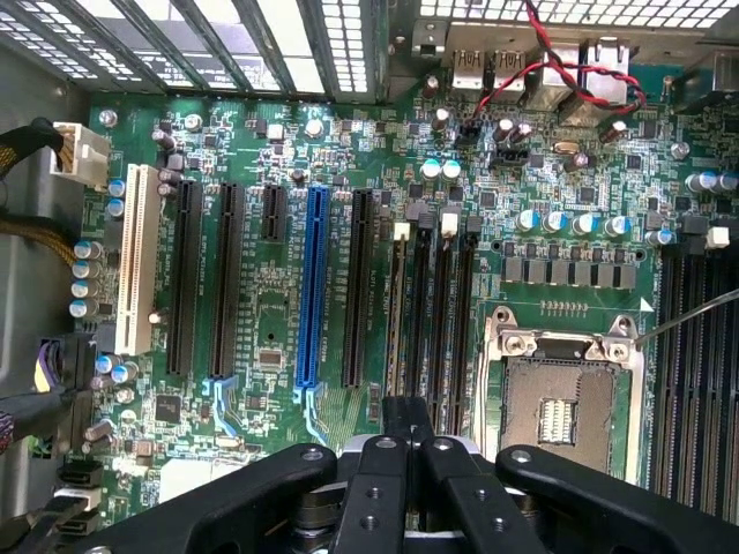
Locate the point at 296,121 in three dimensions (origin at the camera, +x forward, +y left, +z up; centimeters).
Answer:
(21.6, 3.5, 7.6)

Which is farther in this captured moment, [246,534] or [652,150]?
[652,150]

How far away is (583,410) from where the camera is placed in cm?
20.8

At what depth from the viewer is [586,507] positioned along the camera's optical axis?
0.292ft

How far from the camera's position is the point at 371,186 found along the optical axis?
21.4 centimetres

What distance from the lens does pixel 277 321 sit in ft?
0.705

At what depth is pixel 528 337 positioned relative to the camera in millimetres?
206

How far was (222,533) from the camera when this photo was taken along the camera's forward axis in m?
0.083

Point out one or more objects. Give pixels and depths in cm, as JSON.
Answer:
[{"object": "bare processor socket", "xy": [565, 398], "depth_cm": 20.8}]

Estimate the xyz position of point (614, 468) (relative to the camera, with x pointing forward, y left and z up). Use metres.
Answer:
(0.208, -0.114, -0.086)

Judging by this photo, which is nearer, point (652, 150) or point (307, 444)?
point (307, 444)

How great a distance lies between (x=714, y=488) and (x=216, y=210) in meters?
0.264

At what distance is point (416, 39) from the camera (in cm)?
18.8

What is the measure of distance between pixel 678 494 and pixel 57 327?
29.8 centimetres

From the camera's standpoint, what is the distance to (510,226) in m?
0.212

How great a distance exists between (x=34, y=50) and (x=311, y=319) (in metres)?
0.156

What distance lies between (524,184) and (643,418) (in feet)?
0.400

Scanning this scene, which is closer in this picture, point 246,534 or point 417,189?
point 246,534
